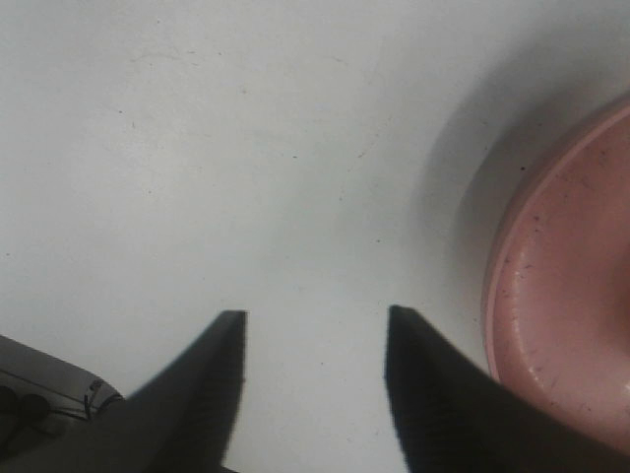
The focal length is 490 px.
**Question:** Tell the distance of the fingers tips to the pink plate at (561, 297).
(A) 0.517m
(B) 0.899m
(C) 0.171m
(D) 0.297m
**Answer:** C

